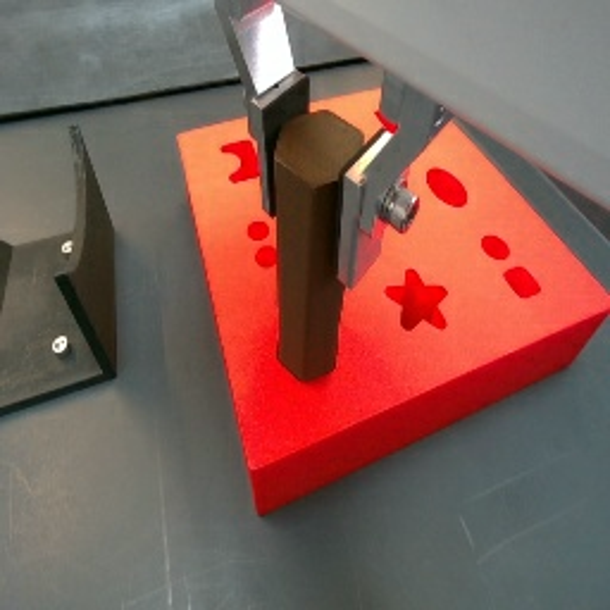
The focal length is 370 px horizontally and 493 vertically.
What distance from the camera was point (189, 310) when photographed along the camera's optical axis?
0.897ft

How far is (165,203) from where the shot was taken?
33.4 centimetres

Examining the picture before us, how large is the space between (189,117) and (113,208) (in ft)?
0.421

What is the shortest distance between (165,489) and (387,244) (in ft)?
0.573

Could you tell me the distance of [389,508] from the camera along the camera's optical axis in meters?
0.207

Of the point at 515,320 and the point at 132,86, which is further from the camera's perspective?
the point at 132,86

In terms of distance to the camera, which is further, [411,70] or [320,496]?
[320,496]

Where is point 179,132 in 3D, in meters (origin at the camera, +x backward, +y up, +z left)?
(-0.395, 0.138, 0.126)

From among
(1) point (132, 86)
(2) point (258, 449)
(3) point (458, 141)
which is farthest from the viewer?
(1) point (132, 86)

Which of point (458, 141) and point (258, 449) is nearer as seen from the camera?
point (258, 449)

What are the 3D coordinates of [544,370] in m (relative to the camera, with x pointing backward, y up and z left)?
(-0.239, -0.032, -0.160)

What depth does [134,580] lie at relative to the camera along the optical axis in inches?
7.33

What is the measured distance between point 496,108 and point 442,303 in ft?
0.540

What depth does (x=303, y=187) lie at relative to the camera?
4.66 inches

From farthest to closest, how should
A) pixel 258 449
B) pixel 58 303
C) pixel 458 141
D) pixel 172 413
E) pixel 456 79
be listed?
pixel 458 141
pixel 58 303
pixel 172 413
pixel 258 449
pixel 456 79

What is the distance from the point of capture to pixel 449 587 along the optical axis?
0.617ft

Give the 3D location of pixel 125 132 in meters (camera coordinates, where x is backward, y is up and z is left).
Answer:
(-0.393, 0.138, 0.184)

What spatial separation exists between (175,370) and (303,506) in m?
0.108

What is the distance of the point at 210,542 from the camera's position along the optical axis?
0.196m

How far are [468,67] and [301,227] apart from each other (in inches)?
2.82

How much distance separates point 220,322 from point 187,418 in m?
0.058

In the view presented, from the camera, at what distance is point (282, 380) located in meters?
0.190

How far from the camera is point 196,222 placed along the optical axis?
24.9 centimetres
